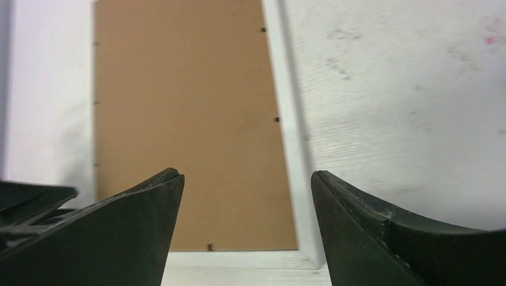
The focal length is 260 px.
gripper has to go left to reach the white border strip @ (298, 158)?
No.
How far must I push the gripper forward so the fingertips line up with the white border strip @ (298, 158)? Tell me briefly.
6.0cm or so.
